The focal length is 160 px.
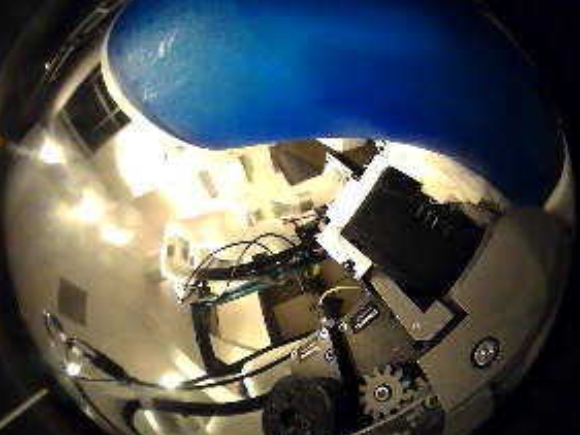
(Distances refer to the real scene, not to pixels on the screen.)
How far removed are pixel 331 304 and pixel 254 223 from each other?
0.939m

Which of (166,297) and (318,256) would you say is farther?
(166,297)

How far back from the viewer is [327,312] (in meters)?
0.986

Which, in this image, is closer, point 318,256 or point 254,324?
point 318,256

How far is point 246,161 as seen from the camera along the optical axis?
3141 millimetres

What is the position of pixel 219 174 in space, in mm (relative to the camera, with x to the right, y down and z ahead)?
(-1448, -884, 3013)

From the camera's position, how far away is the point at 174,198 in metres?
2.859

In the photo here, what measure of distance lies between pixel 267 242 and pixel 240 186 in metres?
3.287

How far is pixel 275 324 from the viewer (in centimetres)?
342.7

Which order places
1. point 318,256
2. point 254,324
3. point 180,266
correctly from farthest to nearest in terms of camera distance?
1. point 254,324
2. point 318,256
3. point 180,266

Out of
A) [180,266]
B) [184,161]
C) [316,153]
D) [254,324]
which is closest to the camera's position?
[180,266]

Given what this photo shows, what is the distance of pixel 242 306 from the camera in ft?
12.048

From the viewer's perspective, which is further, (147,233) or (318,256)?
(147,233)

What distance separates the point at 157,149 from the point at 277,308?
4375mm

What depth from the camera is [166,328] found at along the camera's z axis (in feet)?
7.219

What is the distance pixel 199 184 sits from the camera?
2939 millimetres

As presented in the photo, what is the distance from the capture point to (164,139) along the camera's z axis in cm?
206.5

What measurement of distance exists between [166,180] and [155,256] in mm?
1704

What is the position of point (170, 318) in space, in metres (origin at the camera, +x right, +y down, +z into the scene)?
(-2.517, 2.173, 2.446)

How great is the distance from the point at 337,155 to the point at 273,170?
327.0 cm

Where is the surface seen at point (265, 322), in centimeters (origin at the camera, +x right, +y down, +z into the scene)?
(-60.6, 259.8, 343.9)

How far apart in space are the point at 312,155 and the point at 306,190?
170.8 centimetres

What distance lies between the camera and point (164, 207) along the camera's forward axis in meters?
2.846
